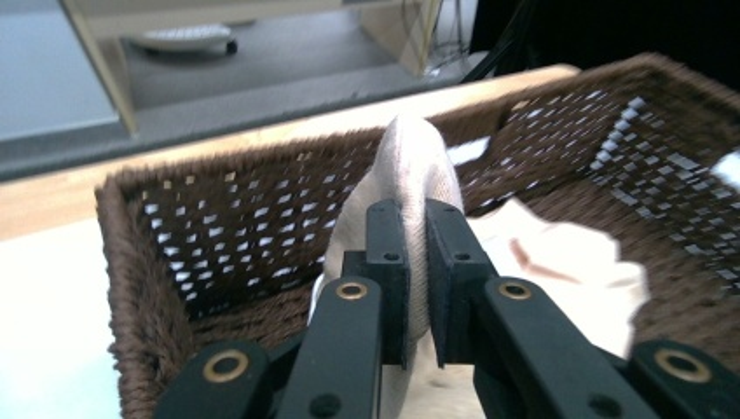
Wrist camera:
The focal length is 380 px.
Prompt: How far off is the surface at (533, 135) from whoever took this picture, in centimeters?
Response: approximately 28.4 cm

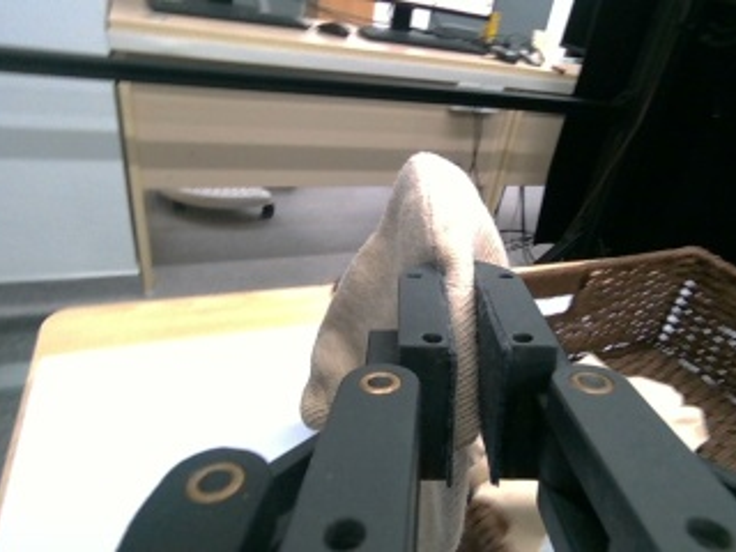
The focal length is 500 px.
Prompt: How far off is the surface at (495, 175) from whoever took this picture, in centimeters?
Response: approximately 181.6 cm

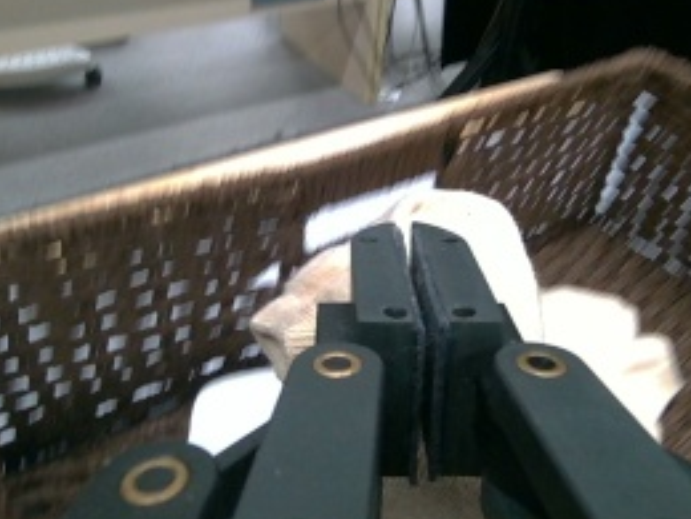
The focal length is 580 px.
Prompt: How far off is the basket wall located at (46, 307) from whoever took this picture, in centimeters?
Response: approximately 21.2 cm

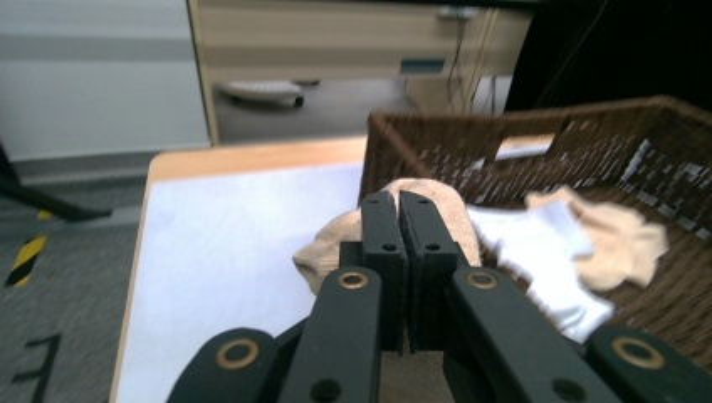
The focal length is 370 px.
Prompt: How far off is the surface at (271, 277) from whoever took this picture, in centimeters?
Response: approximately 31.5 cm

